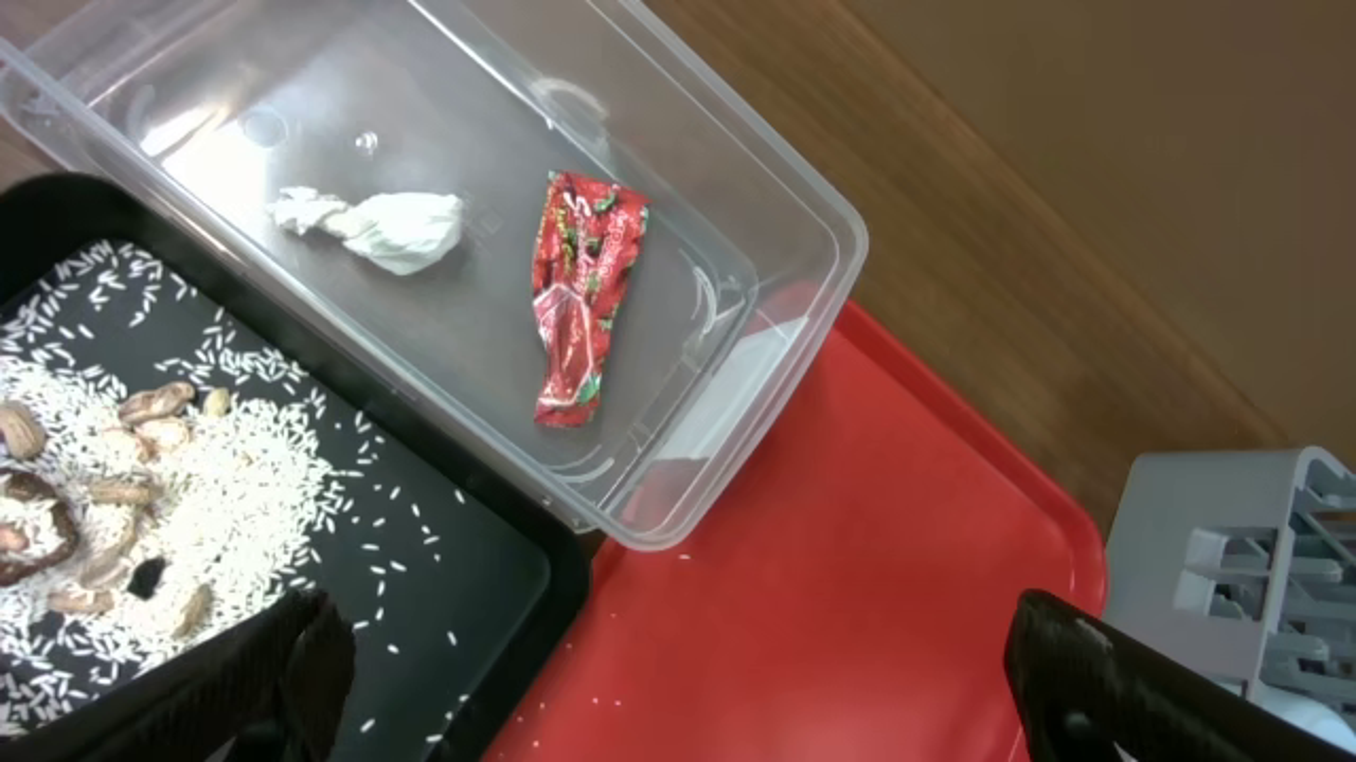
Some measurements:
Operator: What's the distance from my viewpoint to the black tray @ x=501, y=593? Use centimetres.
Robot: It's 31.8 centimetres away.
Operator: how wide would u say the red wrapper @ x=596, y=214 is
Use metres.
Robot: 0.042 metres or so.
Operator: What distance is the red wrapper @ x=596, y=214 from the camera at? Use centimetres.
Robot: 36.3 centimetres from the camera.
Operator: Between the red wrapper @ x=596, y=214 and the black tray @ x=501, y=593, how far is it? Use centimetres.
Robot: Straight line: 19.6 centimetres.
